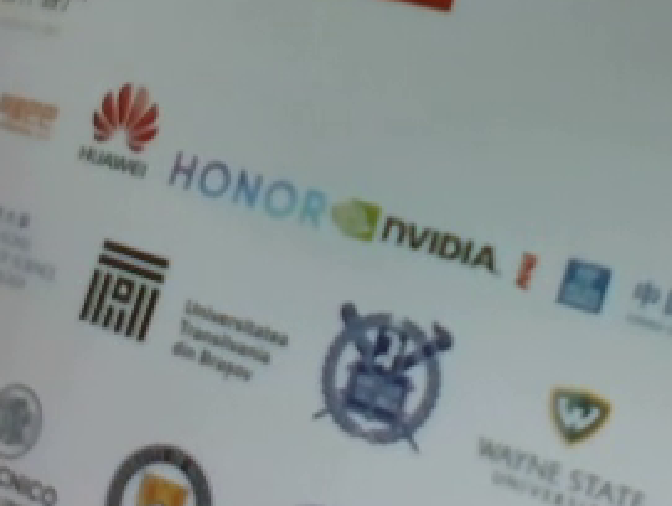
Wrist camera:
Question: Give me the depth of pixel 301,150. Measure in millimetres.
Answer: 212 mm

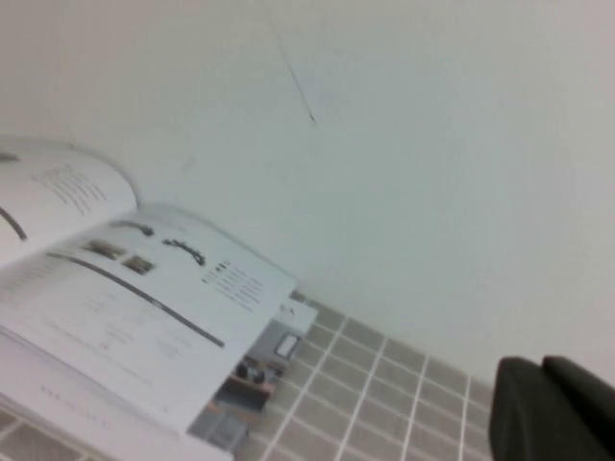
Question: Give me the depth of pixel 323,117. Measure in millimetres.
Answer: 596 mm

